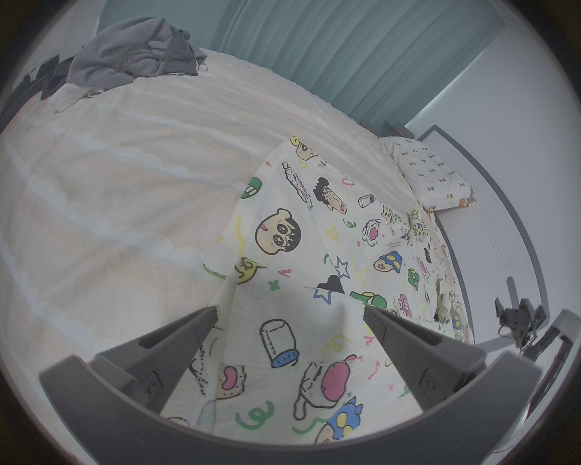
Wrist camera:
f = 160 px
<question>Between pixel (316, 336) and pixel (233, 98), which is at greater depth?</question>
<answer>pixel (233, 98)</answer>
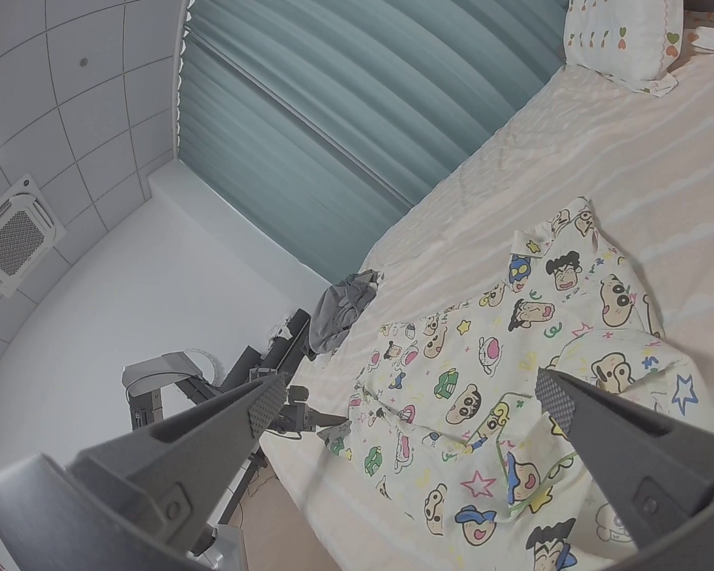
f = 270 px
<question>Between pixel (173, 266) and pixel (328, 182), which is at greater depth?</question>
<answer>pixel (173, 266)</answer>
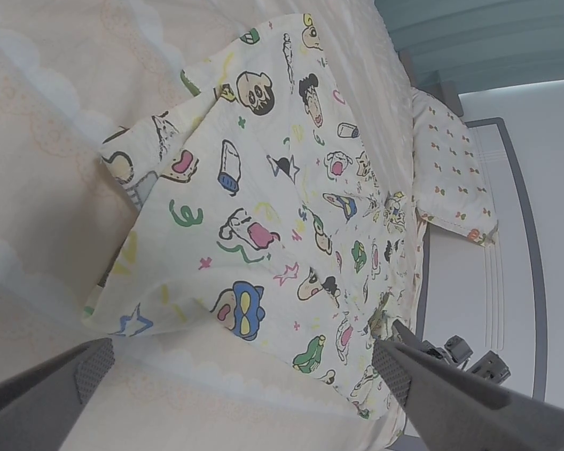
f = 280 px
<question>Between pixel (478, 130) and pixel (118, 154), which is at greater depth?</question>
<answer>pixel (478, 130)</answer>
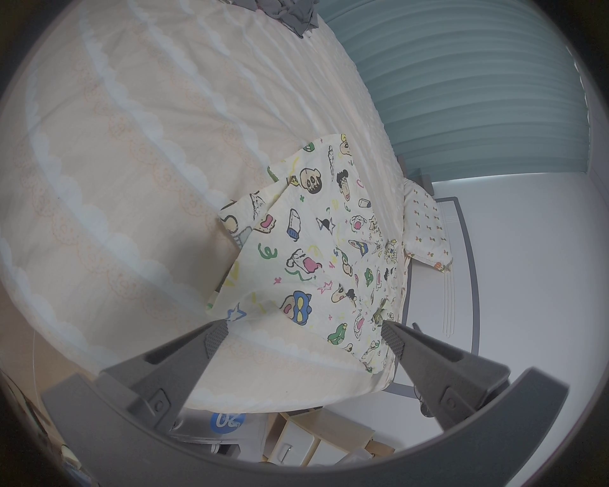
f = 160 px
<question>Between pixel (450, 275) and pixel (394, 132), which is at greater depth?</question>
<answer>pixel (394, 132)</answer>
